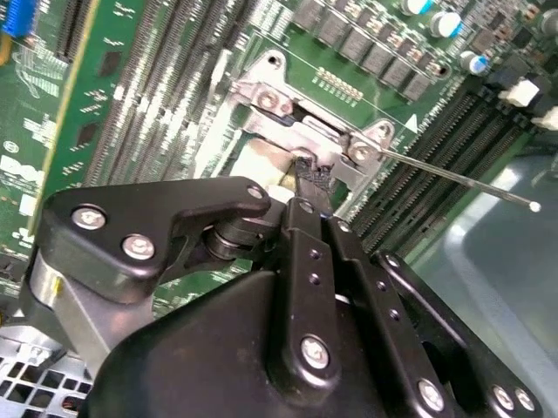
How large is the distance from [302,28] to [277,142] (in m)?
0.044

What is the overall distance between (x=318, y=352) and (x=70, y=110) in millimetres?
109

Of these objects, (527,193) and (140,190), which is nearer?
(140,190)

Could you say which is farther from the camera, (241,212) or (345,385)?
(241,212)

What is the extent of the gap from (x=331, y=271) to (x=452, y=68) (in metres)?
0.105

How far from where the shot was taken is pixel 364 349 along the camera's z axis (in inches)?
3.15

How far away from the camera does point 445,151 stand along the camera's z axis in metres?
0.156

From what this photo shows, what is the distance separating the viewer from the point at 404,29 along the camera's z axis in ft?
0.431

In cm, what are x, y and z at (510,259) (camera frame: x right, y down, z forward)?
(10.1, 2.2, 14.8)

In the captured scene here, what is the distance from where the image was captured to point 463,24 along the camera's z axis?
13.1cm

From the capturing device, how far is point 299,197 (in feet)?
0.409

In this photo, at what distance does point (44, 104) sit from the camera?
0.463ft

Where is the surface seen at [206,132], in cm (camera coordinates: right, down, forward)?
(-3.1, -3.2, 14.8)

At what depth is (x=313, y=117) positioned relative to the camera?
146 mm

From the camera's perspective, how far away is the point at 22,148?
0.150 metres

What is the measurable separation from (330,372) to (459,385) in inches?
1.90

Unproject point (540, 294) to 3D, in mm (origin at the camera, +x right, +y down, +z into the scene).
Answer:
(100, 34, 131)

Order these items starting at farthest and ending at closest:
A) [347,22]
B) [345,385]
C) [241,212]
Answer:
[347,22]
[241,212]
[345,385]

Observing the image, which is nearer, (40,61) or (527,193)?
(40,61)

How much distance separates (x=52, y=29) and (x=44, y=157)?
0.055 metres

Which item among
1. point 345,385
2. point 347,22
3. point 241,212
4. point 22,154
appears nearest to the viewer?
point 345,385

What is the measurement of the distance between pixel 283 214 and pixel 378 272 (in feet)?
0.116

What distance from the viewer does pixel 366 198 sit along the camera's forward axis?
0.169m
